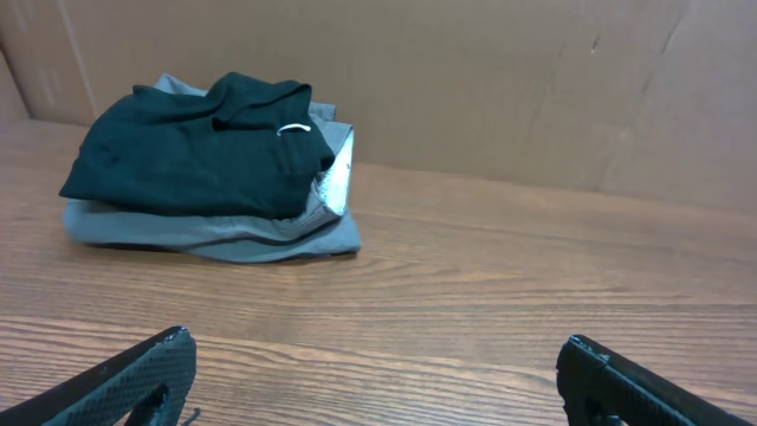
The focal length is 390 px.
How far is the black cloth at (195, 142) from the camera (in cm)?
34.7
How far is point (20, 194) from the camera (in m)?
0.418
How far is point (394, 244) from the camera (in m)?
0.428
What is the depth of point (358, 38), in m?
0.514
